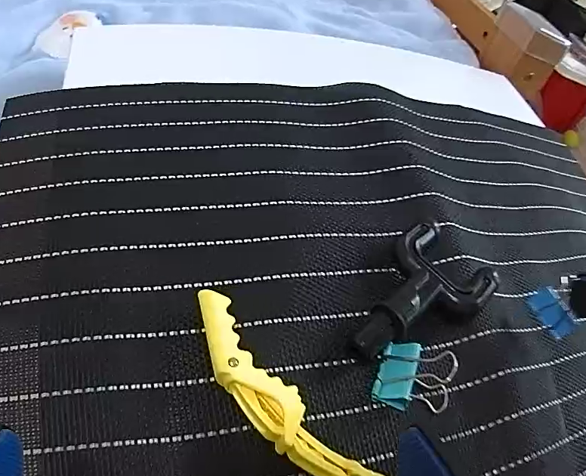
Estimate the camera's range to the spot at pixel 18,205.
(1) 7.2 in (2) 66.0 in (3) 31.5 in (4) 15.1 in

1

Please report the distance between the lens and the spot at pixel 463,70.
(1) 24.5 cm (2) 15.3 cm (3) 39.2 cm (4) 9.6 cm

3

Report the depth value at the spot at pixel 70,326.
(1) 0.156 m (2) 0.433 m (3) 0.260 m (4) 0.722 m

1

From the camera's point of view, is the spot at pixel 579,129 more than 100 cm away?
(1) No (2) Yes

2

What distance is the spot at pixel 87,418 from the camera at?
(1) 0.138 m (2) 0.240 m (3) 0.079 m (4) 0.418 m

1

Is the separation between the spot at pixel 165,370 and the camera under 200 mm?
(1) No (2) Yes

2

